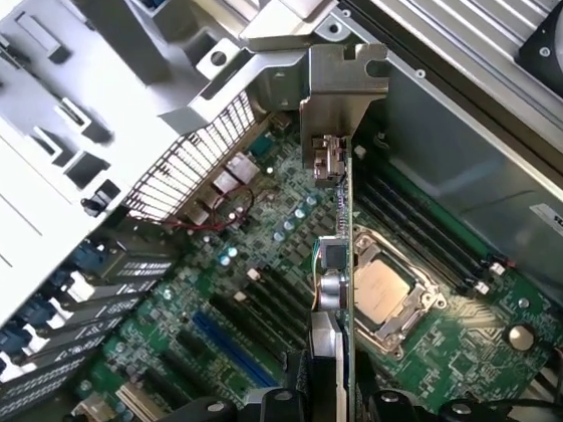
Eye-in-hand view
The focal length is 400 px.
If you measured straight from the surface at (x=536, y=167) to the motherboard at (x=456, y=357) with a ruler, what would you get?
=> Best guess: 7.6 inches.
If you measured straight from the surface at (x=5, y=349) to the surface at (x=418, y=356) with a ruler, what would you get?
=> Best guess: 11.3 inches.
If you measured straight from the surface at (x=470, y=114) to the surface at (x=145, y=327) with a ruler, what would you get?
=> Best guess: 11.6 inches.
